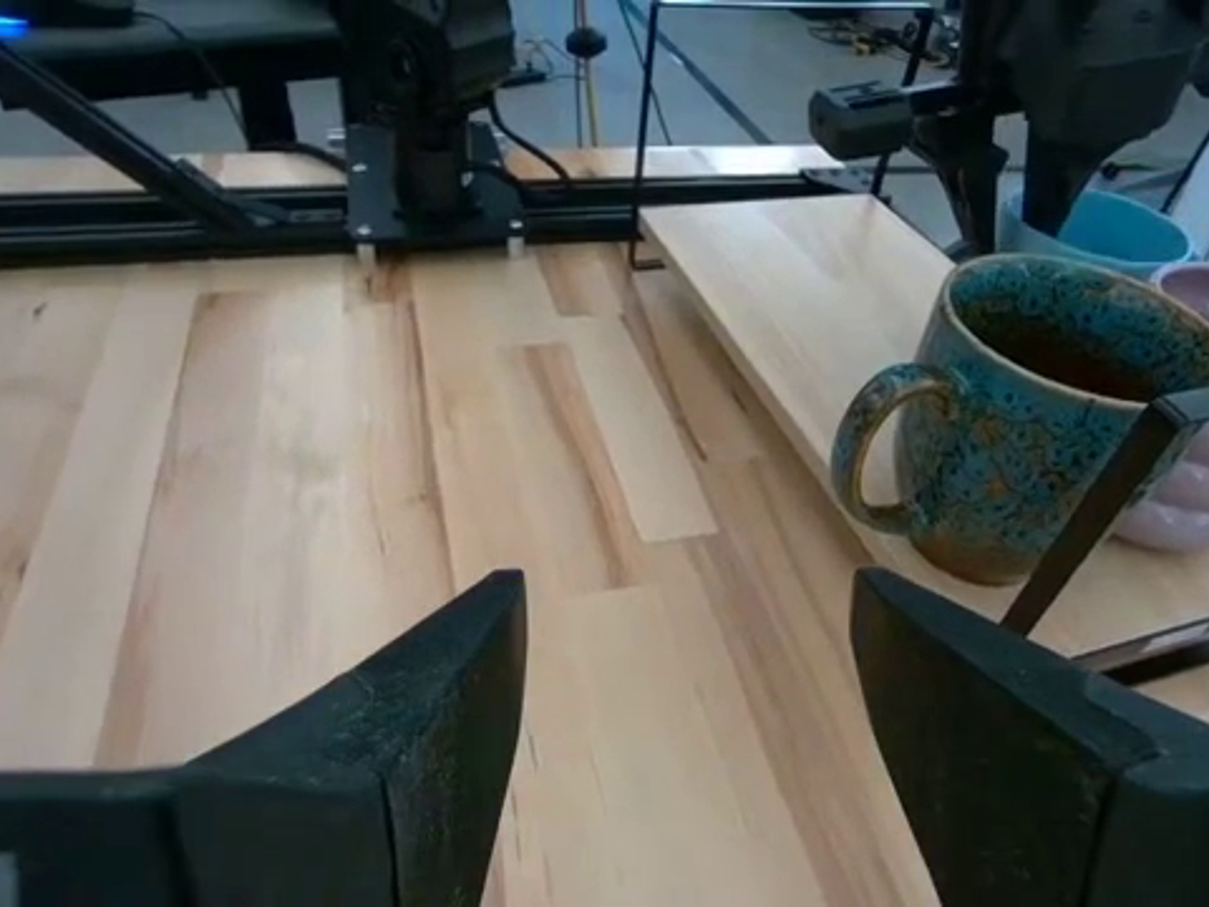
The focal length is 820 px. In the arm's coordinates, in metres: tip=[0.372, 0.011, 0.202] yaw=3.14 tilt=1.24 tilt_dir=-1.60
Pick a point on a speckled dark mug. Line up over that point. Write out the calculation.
Speckled dark mug: pixel (1056, 343)
Going straight down, the gripper lands: below the picture
Gap right in the picture ≈ 0.179 m
Gap up in the picture ≈ 0.221 m
Picture right, in the arm's axes = (cos(yaw), sin(yaw)) = (cos(3.14), sin(3.14)) = (-1.000, 0.002)
Picture up, in the arm's axes = (-sin(yaw), cos(yaw)) = (-0.002, -1.000)
Move = gap right × picture right + gap up × picture up = 0.179 × (-1.000, 0.002) + 0.221 × (-0.002, -1.000) = (-0.179, -0.221) m
New position = tip + move = (0.372, 0.011) + (-0.179, -0.221) = (0.193, -0.210) m
Distance to move = √((-0.179)² + (-0.221)²) = 0.284 m
Lined up before moving (within 0.02 m)? 0.284 ≥ 0.02, so no
